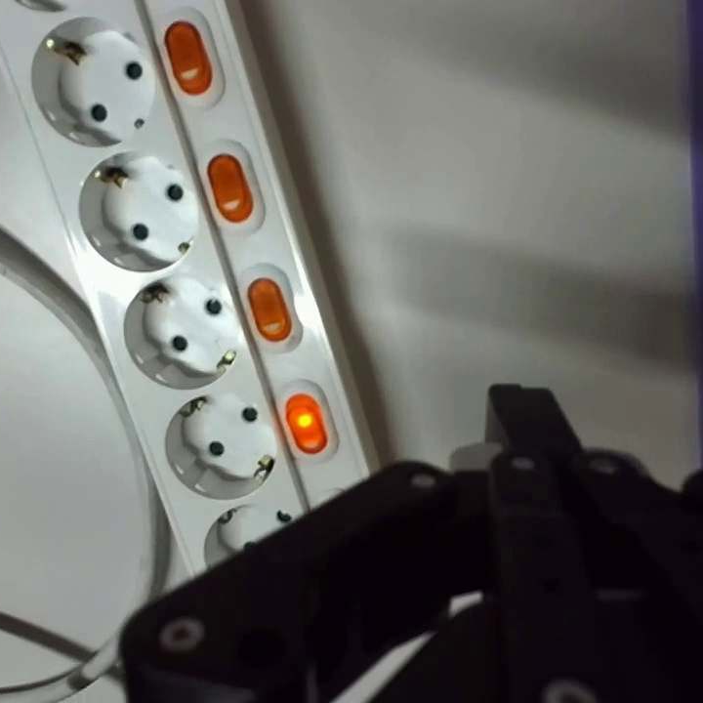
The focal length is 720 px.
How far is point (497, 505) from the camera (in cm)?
11.0
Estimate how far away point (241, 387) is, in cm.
24.6
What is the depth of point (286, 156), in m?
0.267
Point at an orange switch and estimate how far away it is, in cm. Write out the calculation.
Position in the image: (228, 182)
Opposite edges: (219, 155), (241, 221)
Apparent span = √((241 - 219)² + (221 - 155)²) = 70 px
Real span ≈ 2.2 cm
Distance from the camera = focal length · real span / apparent span = 720 · 2.2 / 70 = 22.6 cm
